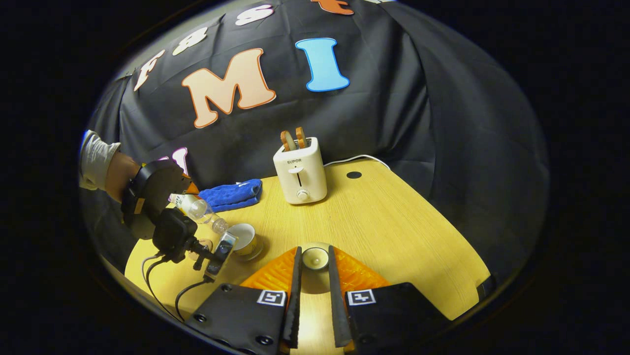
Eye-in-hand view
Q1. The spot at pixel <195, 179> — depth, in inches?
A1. about 26.4 in

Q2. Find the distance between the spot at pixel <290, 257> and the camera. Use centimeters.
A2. about 12.0 cm

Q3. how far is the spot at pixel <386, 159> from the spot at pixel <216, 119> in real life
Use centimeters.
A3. about 76.0 cm

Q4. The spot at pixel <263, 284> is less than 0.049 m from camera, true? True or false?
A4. false

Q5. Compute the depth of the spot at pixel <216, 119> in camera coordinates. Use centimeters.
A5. about 52.9 cm

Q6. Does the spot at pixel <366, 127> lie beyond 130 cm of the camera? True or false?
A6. false

